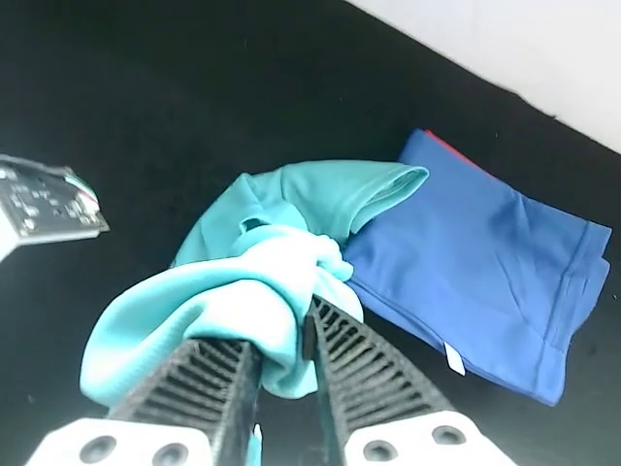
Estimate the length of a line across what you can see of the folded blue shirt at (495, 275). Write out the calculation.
Actual size ~ 17.2 cm
Edge pixels: (380, 214), (582, 322)
Size in the image = sqrt((582 - 380)**2 + (322 - 214)**2) = 229 px
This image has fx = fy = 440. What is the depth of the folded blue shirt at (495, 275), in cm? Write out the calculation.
Depth = focal length * actual size / size in the image = 440 * 17.2 / 229 = 33.0 cm
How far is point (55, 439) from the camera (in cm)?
7.3
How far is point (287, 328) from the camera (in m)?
0.119
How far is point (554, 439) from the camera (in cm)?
33.8
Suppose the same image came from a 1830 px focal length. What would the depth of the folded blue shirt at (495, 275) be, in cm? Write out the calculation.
Depth = focal length * actual size / size in the image = 1830 * 17.2 / 229 = 137.4 cm
